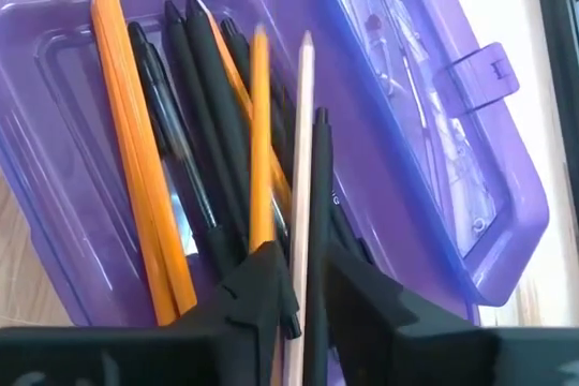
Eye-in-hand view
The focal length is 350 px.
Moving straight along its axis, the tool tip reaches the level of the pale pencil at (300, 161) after 2.0 in.
